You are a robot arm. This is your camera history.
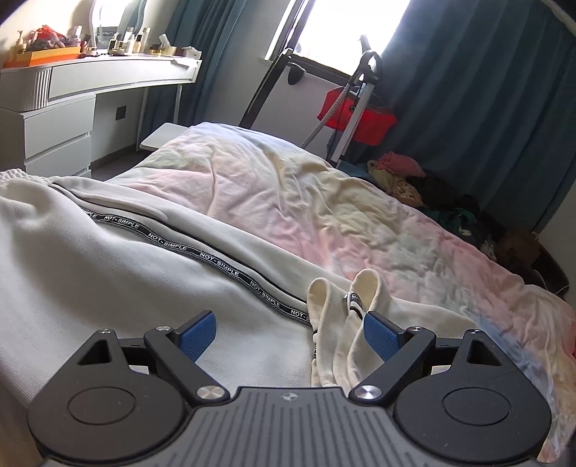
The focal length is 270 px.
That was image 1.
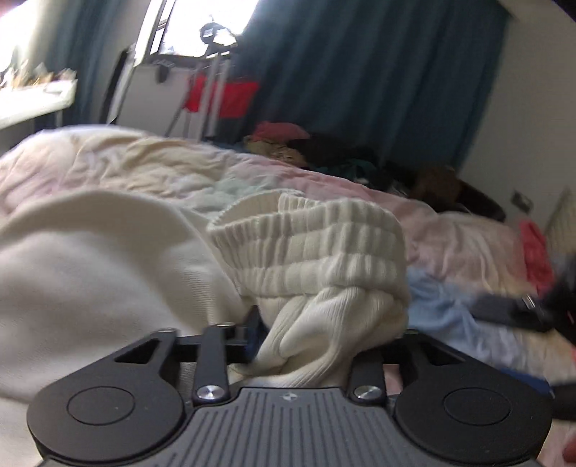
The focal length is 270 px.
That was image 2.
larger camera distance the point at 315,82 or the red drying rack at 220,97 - the point at 315,82
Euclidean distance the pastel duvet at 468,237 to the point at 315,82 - 1.32 metres
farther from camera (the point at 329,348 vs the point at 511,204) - the point at 511,204
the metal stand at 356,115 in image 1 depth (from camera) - 1.08 metres
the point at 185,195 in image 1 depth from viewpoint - 0.35 metres
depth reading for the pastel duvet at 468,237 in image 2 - 0.55 metres
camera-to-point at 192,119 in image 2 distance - 1.09 metres
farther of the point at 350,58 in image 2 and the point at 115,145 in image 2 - the point at 350,58 in image 2
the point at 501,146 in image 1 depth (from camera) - 1.29 metres
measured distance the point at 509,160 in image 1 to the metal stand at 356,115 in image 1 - 1.22 metres
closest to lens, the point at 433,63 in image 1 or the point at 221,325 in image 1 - the point at 221,325 in image 1
